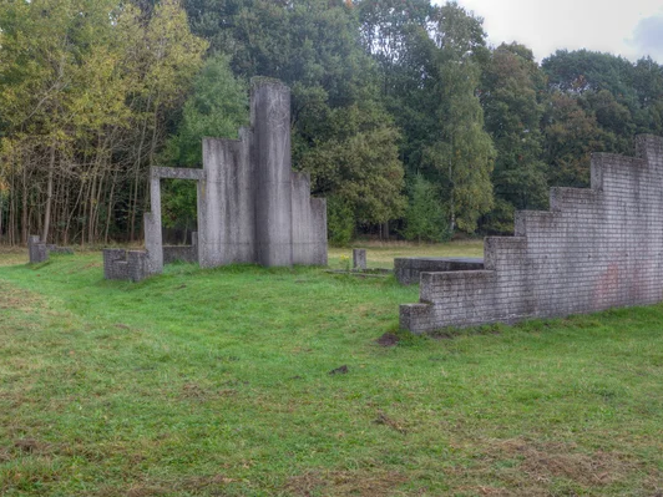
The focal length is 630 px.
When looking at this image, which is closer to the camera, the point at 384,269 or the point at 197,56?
the point at 384,269

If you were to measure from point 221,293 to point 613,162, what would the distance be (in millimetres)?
8799

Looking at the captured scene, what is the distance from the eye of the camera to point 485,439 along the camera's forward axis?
5249 mm

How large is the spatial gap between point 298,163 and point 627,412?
3499 cm

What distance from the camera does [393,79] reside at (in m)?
48.8

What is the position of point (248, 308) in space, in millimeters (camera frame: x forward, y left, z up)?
(12741, 1674, -1209)

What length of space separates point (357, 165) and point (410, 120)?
901 centimetres

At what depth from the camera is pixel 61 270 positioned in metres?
22.2

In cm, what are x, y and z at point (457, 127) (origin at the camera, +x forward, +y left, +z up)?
(4272, -858, 820)

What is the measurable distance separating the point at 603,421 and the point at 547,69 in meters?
59.7

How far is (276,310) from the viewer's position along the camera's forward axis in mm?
12278

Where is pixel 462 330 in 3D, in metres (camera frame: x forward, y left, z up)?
(10.00, -2.09, -1.31)

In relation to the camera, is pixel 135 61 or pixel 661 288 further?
pixel 135 61

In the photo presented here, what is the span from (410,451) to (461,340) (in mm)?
4799

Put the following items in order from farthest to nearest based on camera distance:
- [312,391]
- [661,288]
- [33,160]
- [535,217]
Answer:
[33,160] → [661,288] → [535,217] → [312,391]

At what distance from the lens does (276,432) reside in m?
5.36

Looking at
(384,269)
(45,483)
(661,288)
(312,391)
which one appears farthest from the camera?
(384,269)

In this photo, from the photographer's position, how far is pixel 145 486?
4.27 meters

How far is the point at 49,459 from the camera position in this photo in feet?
15.5

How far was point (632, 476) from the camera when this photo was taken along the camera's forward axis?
4511 mm

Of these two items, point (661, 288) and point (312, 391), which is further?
point (661, 288)

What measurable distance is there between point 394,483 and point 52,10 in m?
32.8

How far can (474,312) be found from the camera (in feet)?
33.6
